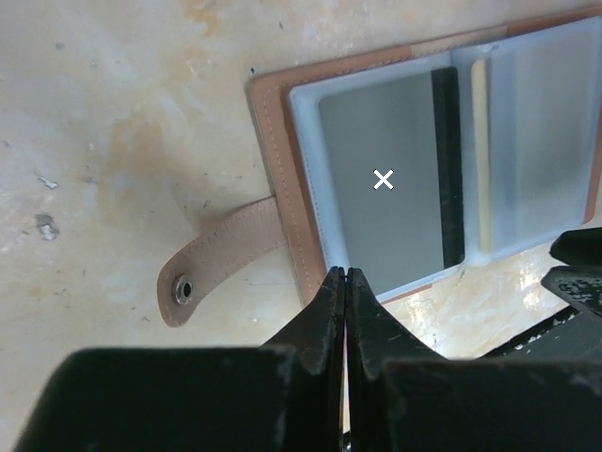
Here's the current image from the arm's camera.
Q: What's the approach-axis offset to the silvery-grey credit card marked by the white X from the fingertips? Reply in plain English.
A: 3.1 centimeters from the fingertips.
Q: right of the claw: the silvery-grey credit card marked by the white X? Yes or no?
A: yes
